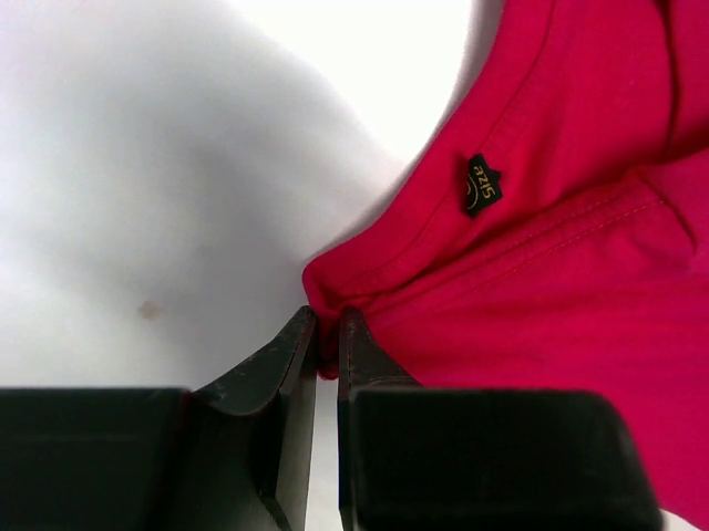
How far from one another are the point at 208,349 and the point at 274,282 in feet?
0.118

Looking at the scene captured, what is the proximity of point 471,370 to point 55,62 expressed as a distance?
16.7 cm

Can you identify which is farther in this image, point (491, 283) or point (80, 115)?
point (491, 283)

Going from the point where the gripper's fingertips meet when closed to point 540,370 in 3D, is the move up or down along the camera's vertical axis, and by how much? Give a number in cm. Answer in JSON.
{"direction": "down", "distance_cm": 2.3}

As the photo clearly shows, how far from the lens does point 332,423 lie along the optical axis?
42 millimetres

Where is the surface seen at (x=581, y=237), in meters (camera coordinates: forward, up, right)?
(0.145, 0.011, 0.079)

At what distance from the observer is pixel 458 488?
3.0 centimetres

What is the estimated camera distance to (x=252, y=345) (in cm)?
16.0

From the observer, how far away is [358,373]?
0.289ft

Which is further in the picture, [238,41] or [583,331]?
[583,331]

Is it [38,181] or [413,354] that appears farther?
[413,354]

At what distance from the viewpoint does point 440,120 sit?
0.440 feet

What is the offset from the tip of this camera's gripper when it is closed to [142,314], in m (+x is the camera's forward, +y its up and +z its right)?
(0.001, 0.001, -0.066)

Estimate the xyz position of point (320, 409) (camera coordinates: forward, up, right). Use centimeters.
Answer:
(4.0, -1.3, -0.2)

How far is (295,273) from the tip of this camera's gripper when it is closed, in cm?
2.0

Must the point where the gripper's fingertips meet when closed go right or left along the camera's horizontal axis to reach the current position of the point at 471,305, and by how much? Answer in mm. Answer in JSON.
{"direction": "right", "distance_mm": 49}

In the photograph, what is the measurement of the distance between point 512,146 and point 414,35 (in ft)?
0.149

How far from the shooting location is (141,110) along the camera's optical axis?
126 mm

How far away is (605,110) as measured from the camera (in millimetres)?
135

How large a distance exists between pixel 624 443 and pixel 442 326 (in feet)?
0.397

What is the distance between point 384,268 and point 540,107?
0.228 feet

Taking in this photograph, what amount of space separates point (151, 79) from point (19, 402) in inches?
4.46

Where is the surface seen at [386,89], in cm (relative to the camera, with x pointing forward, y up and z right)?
(12.9, 5.4, 1.2)

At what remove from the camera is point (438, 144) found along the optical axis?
0.135 meters

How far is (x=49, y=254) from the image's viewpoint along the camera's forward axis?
140 millimetres
